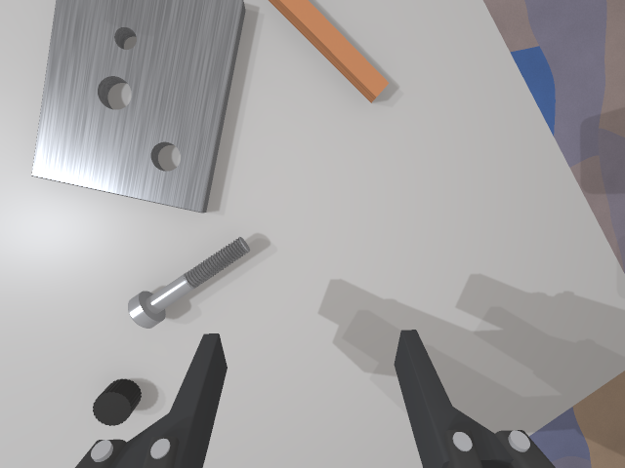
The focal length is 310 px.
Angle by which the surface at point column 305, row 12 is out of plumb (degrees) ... 90
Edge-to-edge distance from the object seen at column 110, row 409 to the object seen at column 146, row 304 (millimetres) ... 39
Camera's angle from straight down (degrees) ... 8
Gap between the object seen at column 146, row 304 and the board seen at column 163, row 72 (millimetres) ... 20
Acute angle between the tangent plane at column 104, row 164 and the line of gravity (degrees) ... 90
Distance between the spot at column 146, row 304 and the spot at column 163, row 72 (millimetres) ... 117
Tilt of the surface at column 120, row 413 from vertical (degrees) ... 90
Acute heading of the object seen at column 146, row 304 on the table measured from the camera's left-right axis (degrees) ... 34
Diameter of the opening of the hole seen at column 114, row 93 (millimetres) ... 16
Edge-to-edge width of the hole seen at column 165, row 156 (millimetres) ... 15
